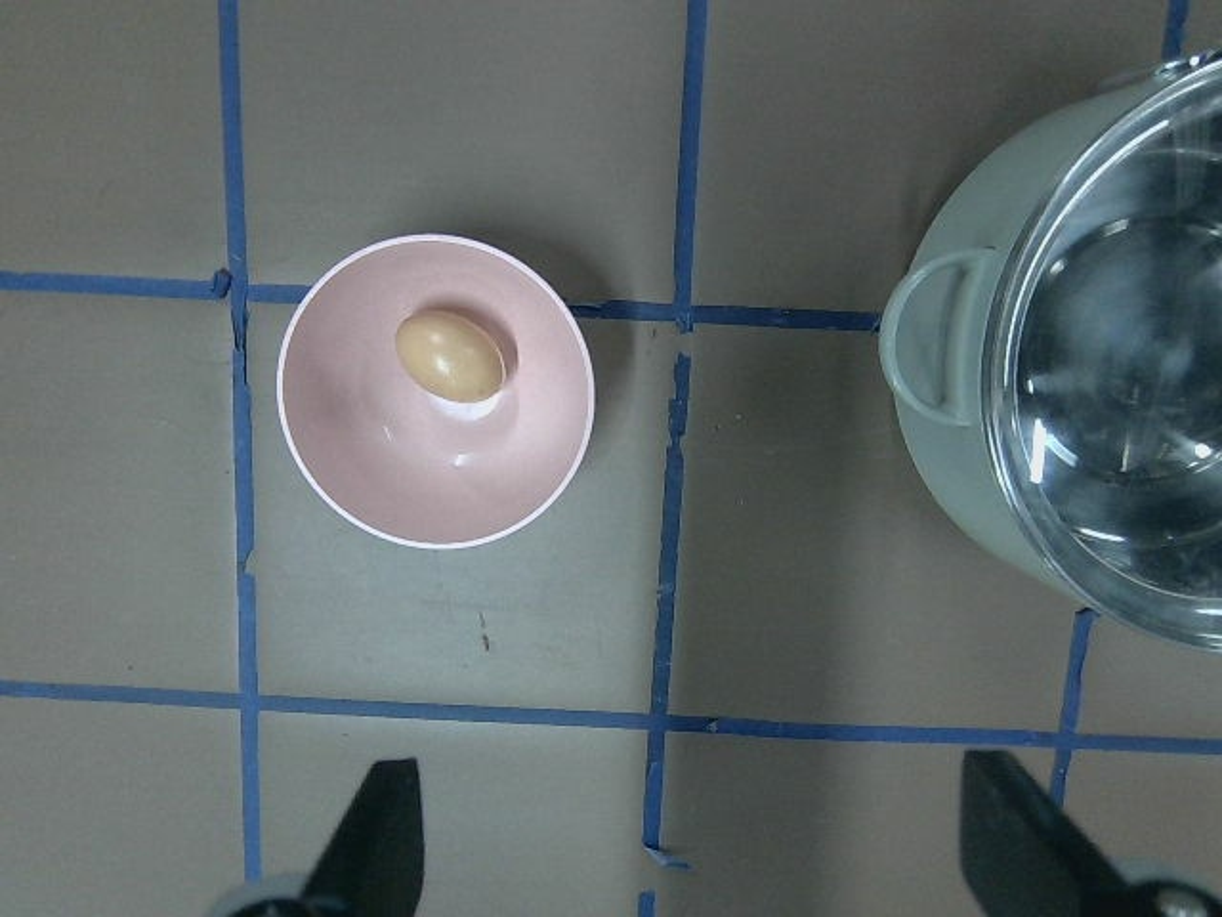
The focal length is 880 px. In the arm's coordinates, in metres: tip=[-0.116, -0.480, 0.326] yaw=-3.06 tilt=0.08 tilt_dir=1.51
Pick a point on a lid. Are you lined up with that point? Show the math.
Lid: pixel (1104, 373)
Spot straight below the gripper: (646, 453)
Error right in the picture ≈ 0.223 m
Error up in the picture ≈ 0.046 m
Picture right, in the arm's axes = (cos(yaw), sin(yaw)) = (cos(-3.06), sin(-3.06)) = (-0.997, -0.082)
Picture up, in the arm's axes = (-sin(yaw), cos(yaw)) = (0.082, -0.997)
Move = error right × picture right + error up × picture up = 0.223 × (-0.997, -0.082) + 0.046 × (0.082, -0.997) = (-0.219, -0.064) m
Target = tip + move = (-0.116, -0.480) + (-0.219, -0.064) = (-0.335, -0.544) m
Length of the move = √((-0.219)² + (-0.064)²) = 0.228 m
Lined up (within 0.02 m)? 0.228 ≥ 0.02, so no
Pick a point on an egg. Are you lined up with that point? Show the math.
Egg: pixel (451, 358)
Spot straight below the gripper: (646, 453)
Error right in the picture ≈ -0.098 m
Error up in the picture ≈ 0.056 m
Picture right, in the arm's axes = (cos(yaw), sin(yaw)) = (cos(-3.06), sin(-3.06)) = (-0.997, -0.082)
Picture up, in the arm's axes = (-sin(yaw), cos(yaw)) = (0.082, -0.997)
Move = error right × picture right + error up × picture up = -0.098 × (-0.997, -0.082) + 0.056 × (0.082, -0.997) = (0.102, -0.048) m
Target = tip + move = (-0.116, -0.480) + (0.102, -0.048) = (-0.014, -0.528) m
Length of the move = √(0.102² + (-0.048)²) = 0.113 m
Lined up (within 0.02 m)? 0.113 ≥ 0.02, so no
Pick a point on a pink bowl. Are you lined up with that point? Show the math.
Pink bowl: pixel (422, 469)
Spot straight below the gripper: (646, 453)
Error right in the picture ≈ -0.121 m
Error up in the picture ≈ -0.005 m
Picture right, in the arm's axes = (cos(yaw), sin(yaw)) = (cos(-3.06), sin(-3.06)) = (-0.997, -0.082)
Picture up, in the arm's axes = (-sin(yaw), cos(yaw)) = (0.082, -0.997)
Move = error right × picture right + error up × picture up = -0.121 × (-0.997, -0.082) + (-0.005) × (0.082, -0.997) = (0.120, 0.015) m
Target = tip + move = (-0.116, -0.480) + (0.120, 0.015) = (0.004, -0.465) m
Length of the move = √(0.120² + 0.015²) = 0.121 m
Lined up (within 0.02 m)? 0.121 ≥ 0.02, so no
